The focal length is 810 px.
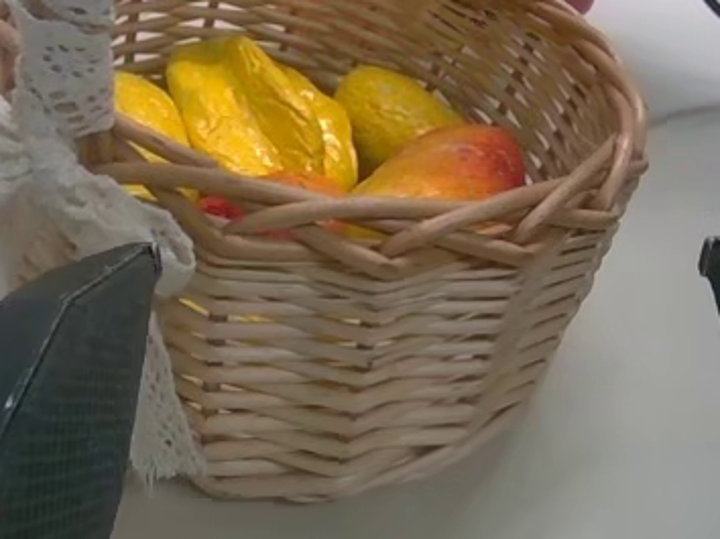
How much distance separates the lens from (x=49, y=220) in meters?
0.165

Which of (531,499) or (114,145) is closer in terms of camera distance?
(114,145)

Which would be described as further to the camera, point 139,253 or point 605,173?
point 605,173

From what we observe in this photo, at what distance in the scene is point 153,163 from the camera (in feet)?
0.534

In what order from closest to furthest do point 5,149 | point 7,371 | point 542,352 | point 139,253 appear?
point 7,371
point 139,253
point 5,149
point 542,352

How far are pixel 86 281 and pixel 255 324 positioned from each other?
3.90 inches

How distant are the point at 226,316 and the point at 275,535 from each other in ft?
0.233

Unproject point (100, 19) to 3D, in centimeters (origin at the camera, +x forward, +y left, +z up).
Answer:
(15.1, 5.0, 4.8)

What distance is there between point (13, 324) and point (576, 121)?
0.238m

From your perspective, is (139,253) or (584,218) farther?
(584,218)

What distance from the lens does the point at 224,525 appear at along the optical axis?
0.215m

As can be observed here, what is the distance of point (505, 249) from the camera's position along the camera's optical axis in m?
0.174

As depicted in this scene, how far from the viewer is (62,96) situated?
15.7 centimetres

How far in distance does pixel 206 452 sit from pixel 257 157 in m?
0.109

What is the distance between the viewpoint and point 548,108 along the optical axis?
11.60 inches

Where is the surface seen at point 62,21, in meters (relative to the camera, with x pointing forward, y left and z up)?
(0.149, 0.057, 0.047)

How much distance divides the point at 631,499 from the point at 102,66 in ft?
0.629

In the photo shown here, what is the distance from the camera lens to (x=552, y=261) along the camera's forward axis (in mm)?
194

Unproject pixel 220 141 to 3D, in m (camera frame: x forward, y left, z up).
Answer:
(0.277, 0.049, 0.045)

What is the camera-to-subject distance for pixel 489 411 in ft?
0.734

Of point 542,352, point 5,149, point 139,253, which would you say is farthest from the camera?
point 542,352

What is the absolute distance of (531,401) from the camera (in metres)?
0.265

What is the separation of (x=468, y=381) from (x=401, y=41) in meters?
0.172
